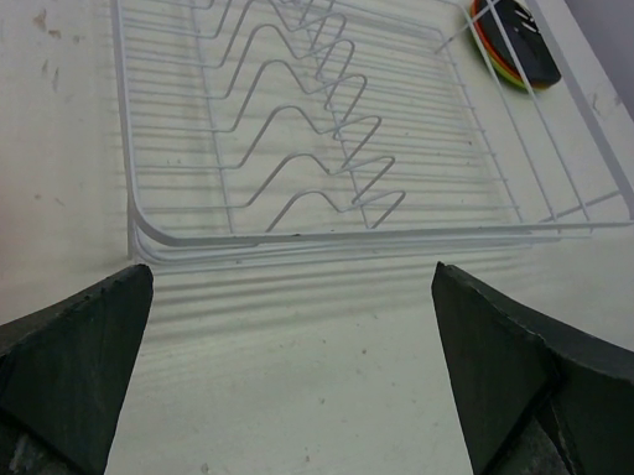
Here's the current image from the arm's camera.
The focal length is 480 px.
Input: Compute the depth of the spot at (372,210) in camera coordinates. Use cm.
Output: Maybe 41.8 centimetres.
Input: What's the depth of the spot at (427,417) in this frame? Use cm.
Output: I'd estimate 36.5 centimetres.
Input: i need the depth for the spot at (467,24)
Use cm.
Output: About 60.1 centimetres.
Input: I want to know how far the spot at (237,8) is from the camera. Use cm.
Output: Somewhere near 43.8 centimetres.
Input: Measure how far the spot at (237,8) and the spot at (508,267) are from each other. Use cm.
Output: Just about 35.8 centimetres.
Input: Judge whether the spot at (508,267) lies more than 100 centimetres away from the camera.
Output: nope
